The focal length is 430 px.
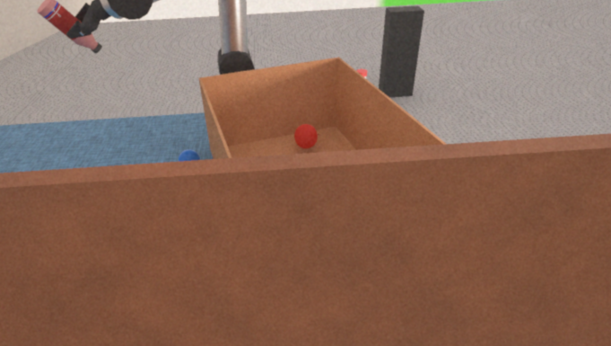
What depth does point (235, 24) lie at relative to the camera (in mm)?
1191

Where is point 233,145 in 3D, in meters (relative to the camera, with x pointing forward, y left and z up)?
(1.261, 0.213, 0.082)

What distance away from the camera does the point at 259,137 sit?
1277 millimetres

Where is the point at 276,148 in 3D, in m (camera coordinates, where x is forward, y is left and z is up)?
(1.241, 0.084, 0.070)

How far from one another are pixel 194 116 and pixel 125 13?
1.528 ft

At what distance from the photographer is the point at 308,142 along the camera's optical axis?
119.9cm

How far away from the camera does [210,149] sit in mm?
1247

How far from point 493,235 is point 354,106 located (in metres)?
0.843

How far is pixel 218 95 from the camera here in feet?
3.817

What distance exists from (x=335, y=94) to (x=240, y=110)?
289mm

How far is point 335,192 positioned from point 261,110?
93.5cm

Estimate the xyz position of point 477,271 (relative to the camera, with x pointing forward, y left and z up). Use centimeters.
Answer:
(39.5, -15.6, -9.0)

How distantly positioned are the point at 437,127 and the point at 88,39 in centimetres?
214.7

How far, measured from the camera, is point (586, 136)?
0.344 meters

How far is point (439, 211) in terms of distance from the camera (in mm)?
349

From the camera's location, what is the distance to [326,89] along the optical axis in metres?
1.266

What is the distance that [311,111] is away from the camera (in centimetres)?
129.0
